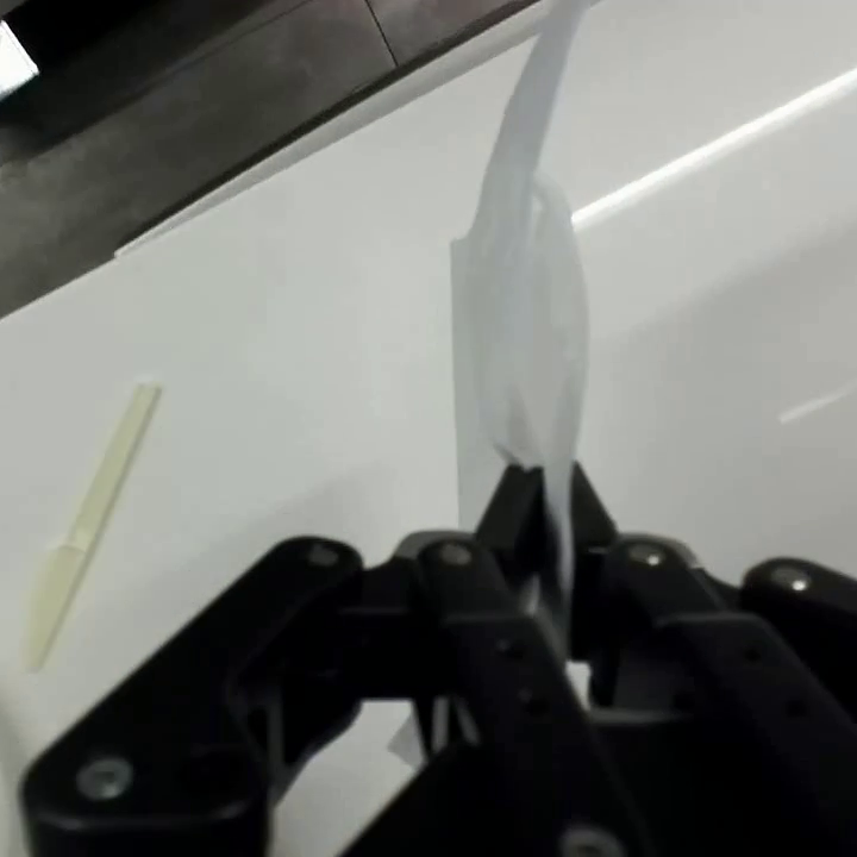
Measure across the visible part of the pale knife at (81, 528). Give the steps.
Physical size ~ 14.3 cm
Opposite edges: (25, 660), (144, 383)
Size in pixels = sqrt((144 - 25)**2 + (660 - 383)**2) = 301 px
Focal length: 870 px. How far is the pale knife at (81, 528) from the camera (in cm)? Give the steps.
Distance from the camera = focal length * physical size / size in pixels = 870 * 14.3 / 301 = 41.3 cm
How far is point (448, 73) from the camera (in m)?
0.380
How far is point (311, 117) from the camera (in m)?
1.153
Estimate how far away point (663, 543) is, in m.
0.130
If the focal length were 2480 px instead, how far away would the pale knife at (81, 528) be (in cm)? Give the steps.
Distance from the camera = focal length * physical size / size in pixels = 2480 * 14.3 / 301 = 117.8 cm
